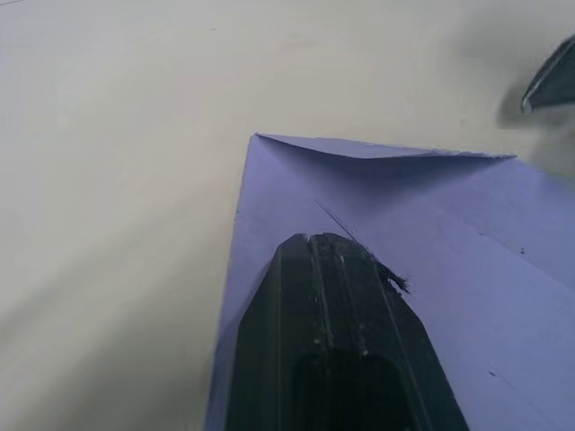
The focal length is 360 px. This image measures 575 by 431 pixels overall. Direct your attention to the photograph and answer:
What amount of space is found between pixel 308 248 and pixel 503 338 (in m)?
0.056

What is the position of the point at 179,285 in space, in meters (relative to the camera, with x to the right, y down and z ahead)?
(-0.029, 0.019, 0.093)

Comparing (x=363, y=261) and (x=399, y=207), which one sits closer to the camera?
(x=363, y=261)

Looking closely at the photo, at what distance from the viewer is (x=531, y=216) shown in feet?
0.352

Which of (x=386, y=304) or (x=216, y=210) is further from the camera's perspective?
(x=216, y=210)

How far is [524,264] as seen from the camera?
0.100 meters

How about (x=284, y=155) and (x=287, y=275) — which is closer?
(x=287, y=275)

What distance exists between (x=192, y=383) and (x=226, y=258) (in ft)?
0.106

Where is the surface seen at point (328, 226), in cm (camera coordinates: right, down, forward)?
(1.2, 0.4, 10.4)

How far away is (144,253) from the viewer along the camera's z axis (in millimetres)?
97

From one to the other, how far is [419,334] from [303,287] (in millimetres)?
22

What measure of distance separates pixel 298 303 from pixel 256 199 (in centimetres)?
4.8

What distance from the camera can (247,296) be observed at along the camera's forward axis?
0.089 metres

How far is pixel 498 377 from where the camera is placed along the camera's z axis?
0.270ft

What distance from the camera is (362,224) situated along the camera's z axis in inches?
4.18

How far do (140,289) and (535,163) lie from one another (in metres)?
0.137

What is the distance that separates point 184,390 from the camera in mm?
80

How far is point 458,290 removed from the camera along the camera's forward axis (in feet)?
0.313

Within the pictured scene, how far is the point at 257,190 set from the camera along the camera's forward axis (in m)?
0.105

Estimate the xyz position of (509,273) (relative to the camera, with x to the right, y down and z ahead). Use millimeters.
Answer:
(63, 17, 98)
